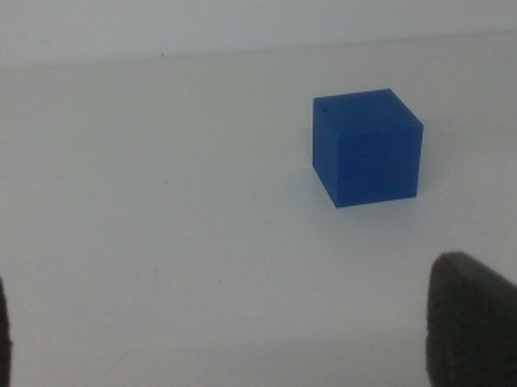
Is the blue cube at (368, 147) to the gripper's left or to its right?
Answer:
With the gripper as reference, the blue cube at (368, 147) sits to the right.
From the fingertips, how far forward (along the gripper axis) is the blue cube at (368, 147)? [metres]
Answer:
Counting only the direction the gripper points, the blue cube at (368, 147) is ahead of the jaw tips by 0.267 m.
